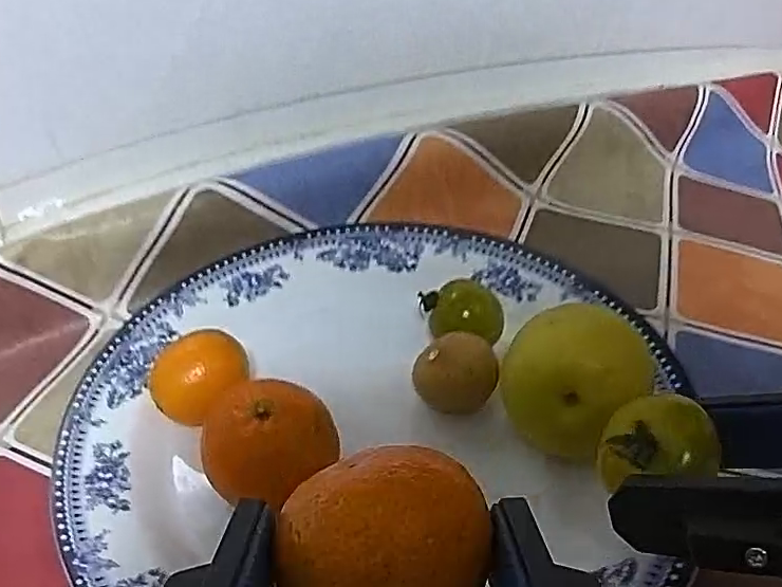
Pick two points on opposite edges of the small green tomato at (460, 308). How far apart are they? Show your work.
True size ≈ 2.9 cm
Edges: (426, 305), (504, 314)
Size in pixels = √((504 − 426)² + (314 − 305)²) = 79 px
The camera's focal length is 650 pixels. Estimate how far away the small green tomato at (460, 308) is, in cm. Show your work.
Depth = focal length × true size / size in pixels = 650 × 2.9 / 79 = 23.9 cm
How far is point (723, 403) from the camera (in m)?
0.142
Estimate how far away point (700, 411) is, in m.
0.138
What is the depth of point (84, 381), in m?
0.225
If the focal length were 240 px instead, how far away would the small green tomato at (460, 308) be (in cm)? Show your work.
Depth = focal length × true size / size in pixels = 240 × 2.9 / 79 = 8.8 cm
